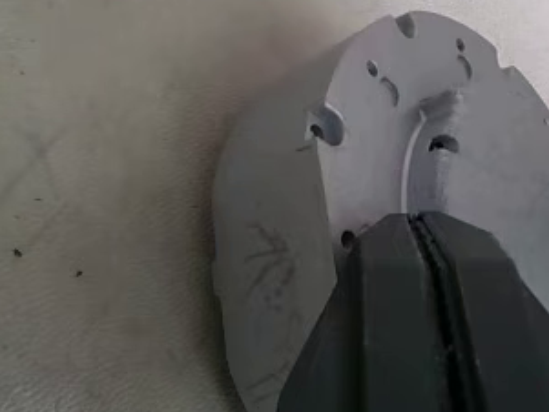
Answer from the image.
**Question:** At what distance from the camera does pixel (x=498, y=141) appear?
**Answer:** ~13.4 cm

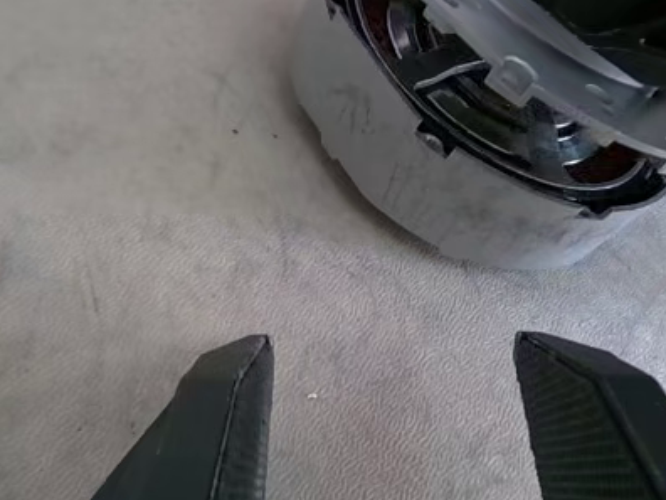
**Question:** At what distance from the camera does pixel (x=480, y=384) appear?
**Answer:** ~13.0 cm

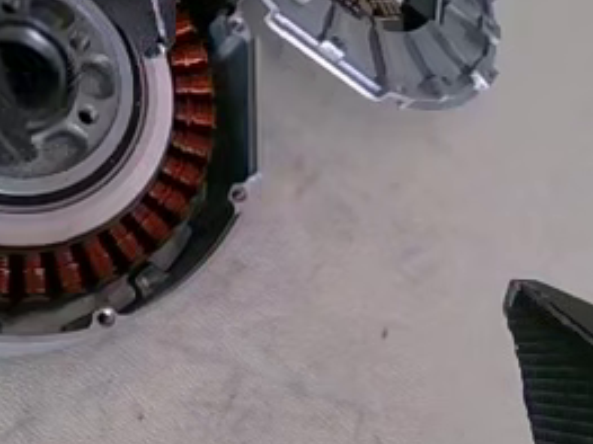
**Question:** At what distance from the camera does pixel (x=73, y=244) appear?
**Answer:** ~14.5 cm

